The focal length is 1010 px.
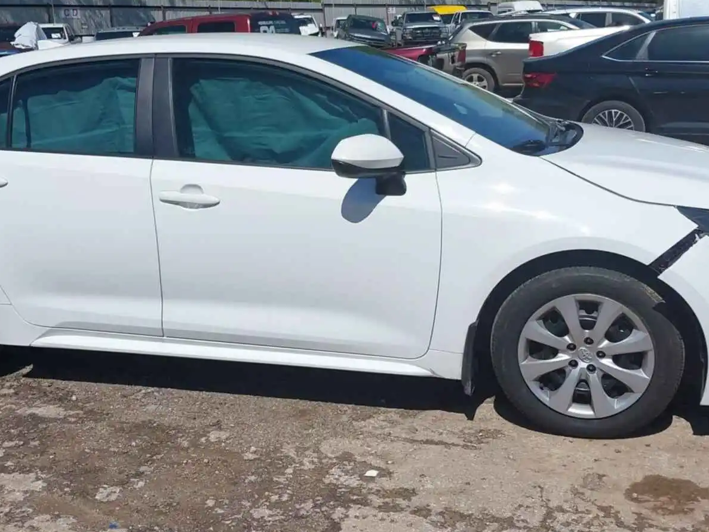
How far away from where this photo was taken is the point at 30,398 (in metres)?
4.85

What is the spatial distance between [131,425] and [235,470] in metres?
0.71

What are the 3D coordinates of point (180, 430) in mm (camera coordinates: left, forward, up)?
(767, 4446, -723)

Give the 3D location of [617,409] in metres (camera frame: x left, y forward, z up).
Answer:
(-1.05, 4.13, -0.57)

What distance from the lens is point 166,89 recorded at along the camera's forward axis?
4.53m

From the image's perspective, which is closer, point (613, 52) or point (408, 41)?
point (613, 52)

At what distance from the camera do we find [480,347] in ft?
14.4

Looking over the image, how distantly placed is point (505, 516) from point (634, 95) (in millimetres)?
7994

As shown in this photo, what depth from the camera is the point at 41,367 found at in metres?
5.24

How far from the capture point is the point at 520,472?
398 centimetres

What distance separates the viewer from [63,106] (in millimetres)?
4698

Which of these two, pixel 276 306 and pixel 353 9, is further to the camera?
pixel 353 9

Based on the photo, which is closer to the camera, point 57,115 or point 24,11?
point 57,115

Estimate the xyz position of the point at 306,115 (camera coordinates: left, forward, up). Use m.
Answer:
(0.21, 4.41, 0.66)

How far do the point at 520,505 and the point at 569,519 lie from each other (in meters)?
0.18

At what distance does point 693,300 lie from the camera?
3.93 m

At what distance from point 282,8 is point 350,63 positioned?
38.0 m

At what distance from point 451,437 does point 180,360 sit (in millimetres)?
1656

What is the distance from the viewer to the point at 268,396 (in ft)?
15.8

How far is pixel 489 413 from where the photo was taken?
4.54 metres

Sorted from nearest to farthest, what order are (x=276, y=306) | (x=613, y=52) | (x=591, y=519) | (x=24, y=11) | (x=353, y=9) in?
(x=591, y=519) → (x=276, y=306) → (x=613, y=52) → (x=24, y=11) → (x=353, y=9)

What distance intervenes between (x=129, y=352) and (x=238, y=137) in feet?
3.64

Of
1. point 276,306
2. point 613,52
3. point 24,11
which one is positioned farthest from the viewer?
point 24,11
